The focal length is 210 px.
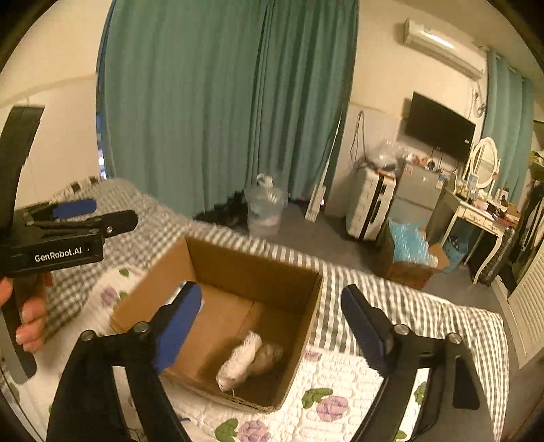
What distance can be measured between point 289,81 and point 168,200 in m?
1.556

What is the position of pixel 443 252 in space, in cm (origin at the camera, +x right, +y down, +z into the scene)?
(134.0, 18.8, 122.1)

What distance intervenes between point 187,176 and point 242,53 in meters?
1.184

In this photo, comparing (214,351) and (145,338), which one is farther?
(214,351)

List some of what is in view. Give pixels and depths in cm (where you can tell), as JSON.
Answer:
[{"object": "white fluffy roll", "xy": [240, 362], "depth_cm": 21.7}, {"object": "dressing table", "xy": [483, 218]}, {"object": "floral quilt", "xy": [340, 384], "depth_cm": 23.6}]

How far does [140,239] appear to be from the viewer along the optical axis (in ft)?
1.457

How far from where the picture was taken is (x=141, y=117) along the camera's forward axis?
2.724 feet

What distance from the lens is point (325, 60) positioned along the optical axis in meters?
1.449

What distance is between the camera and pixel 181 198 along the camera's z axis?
1382 millimetres

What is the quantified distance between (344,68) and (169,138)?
5.373 feet

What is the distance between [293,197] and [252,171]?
0.520 meters

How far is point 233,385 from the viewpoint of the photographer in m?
0.207

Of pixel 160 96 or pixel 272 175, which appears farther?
pixel 272 175

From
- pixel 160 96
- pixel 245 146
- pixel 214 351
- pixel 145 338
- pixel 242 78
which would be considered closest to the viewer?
pixel 145 338

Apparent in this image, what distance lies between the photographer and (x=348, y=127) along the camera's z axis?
1.667 m

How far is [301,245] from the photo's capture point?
166.9cm

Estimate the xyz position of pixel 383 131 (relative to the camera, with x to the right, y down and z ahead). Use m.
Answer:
(0.997, -0.870, 1.541)

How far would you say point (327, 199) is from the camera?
2056 millimetres
